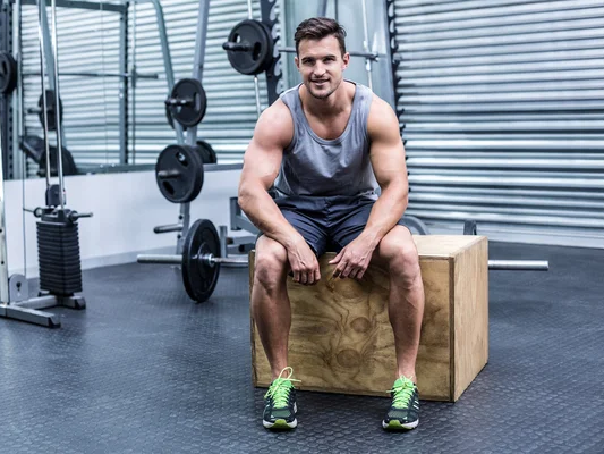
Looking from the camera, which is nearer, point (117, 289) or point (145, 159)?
point (117, 289)

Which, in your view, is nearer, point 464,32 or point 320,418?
point 320,418

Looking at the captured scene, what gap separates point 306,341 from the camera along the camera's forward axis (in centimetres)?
263

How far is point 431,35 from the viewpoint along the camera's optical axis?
5.83 meters

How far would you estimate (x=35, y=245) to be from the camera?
484 centimetres

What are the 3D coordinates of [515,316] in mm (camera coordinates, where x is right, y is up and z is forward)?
(835, -349, 3583)

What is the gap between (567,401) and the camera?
249 cm

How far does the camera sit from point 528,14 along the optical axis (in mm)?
5359

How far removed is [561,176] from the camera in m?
5.32

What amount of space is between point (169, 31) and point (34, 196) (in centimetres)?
153

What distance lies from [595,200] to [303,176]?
10.1ft

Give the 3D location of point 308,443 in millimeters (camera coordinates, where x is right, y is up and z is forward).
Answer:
(16, -523, 2213)

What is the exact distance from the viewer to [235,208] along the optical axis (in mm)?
5087

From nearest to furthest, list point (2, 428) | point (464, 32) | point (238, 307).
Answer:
1. point (2, 428)
2. point (238, 307)
3. point (464, 32)

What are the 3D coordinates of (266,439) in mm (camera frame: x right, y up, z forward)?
(-86, -522, 2242)

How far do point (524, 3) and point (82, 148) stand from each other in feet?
8.82

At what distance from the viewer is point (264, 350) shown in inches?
100

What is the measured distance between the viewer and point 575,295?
12.8ft

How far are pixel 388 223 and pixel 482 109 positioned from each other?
11.1ft

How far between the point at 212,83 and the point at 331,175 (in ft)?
12.2

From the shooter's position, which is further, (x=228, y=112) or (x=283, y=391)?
(x=228, y=112)

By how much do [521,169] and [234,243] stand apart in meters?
1.79

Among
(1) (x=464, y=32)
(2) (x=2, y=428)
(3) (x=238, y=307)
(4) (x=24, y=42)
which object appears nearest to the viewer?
(2) (x=2, y=428)
